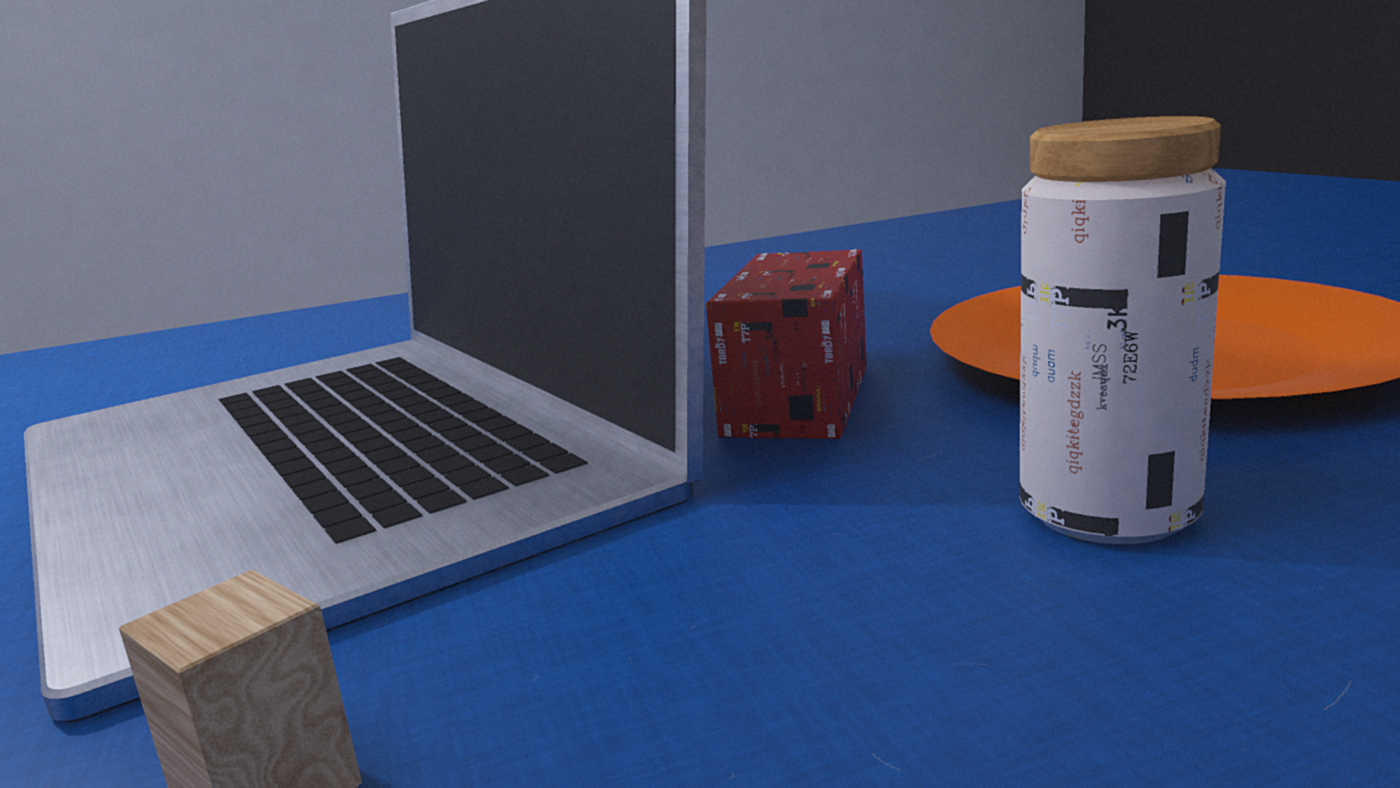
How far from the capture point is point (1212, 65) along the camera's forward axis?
374.5cm

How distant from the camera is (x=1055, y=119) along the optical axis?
13.890 ft

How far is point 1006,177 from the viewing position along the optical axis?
4174mm

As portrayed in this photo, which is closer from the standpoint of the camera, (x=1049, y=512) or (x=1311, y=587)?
(x=1311, y=587)

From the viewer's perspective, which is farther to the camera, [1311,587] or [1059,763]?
[1311,587]

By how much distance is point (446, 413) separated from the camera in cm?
53.1

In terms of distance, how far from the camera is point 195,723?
0.232 metres

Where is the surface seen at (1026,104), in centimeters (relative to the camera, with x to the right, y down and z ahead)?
(134.8, -119.5, 413.6)

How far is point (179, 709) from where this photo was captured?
0.236 metres

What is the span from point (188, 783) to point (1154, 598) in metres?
0.284

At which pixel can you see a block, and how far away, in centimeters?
(242, 689), 23.9 centimeters

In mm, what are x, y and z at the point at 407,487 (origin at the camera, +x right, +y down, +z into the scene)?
(-127, 41, 435)

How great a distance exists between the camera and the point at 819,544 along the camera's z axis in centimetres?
37.7

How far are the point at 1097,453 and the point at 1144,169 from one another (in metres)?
0.095

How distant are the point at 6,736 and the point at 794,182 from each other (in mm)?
3526

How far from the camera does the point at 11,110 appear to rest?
2.506 metres

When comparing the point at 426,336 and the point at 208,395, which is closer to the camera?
the point at 208,395

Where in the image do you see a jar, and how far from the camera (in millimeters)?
[1119,324], 326 millimeters

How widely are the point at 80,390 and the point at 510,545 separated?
48.8cm
